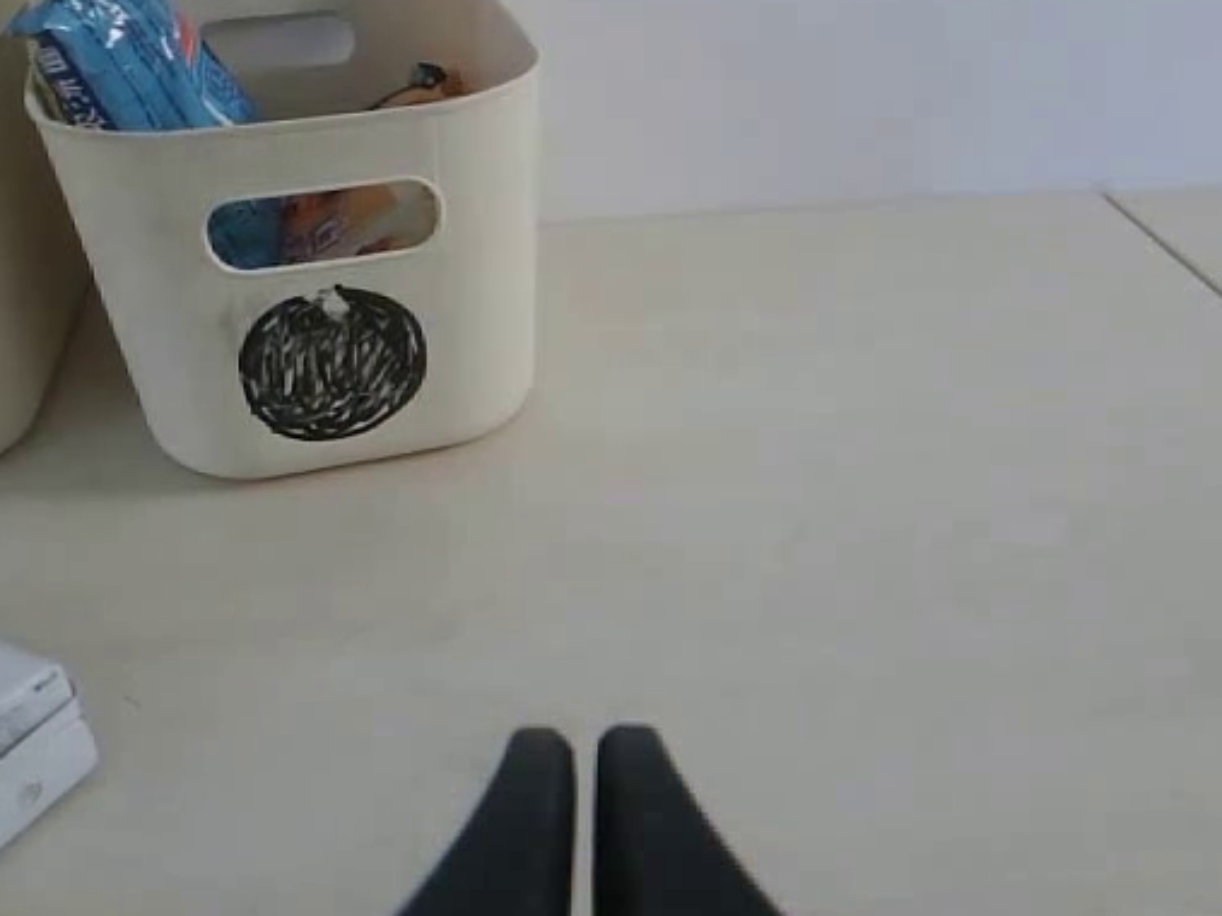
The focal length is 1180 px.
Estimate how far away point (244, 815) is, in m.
0.337
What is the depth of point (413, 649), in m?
0.391
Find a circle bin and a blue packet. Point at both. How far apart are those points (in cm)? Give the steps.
Circle bin: at (442, 367), depth ≈ 45.5 cm
Blue packet: at (119, 61), depth ≈ 41.7 cm
Difference across the image ≈ 14.8 cm
Depth difference = 45.5 - 41.7 = 3.8 cm
Total distance = sqrt(difference across the image^2 + depth difference^2) = sqrt(14.8^2 + 3.8^2) = 15.3 cm
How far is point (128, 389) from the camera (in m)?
0.528
